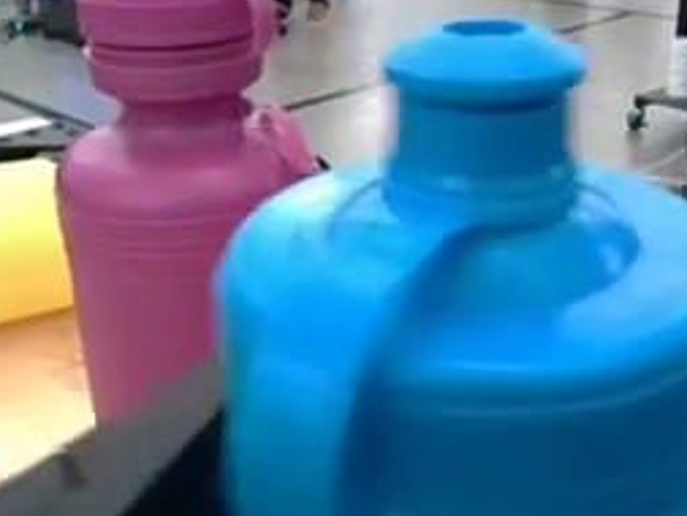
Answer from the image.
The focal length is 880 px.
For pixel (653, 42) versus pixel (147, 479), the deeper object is pixel (653, 42).
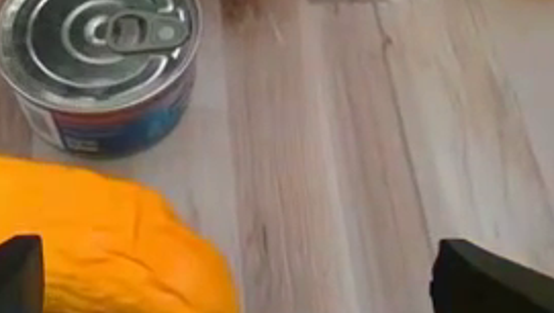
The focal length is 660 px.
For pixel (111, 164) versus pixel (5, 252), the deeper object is pixel (111, 164).
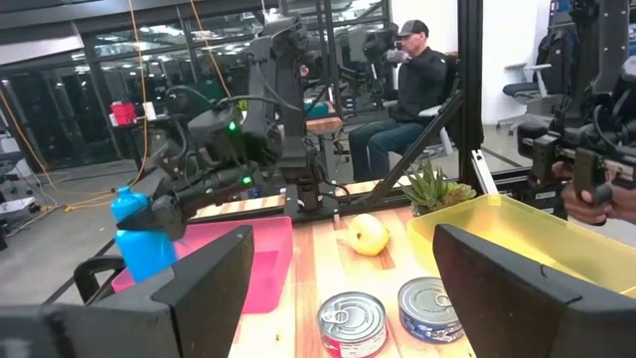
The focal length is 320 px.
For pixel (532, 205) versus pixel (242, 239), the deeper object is pixel (532, 205).
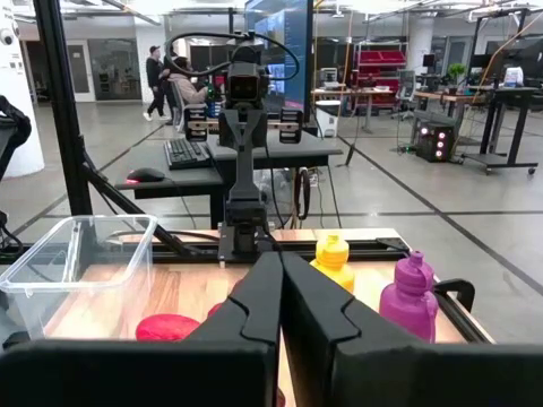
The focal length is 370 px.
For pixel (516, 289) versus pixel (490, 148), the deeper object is pixel (490, 148).
